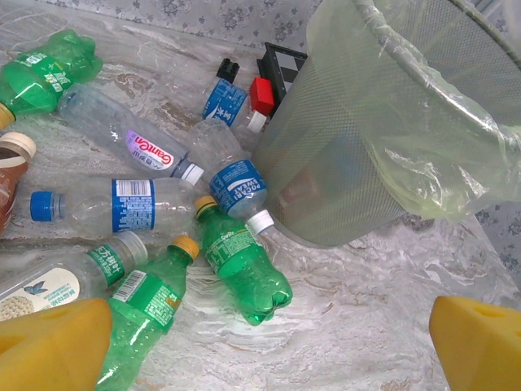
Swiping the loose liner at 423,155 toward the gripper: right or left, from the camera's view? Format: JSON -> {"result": "left"}
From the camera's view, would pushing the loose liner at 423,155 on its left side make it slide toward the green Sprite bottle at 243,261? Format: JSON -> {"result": "no"}
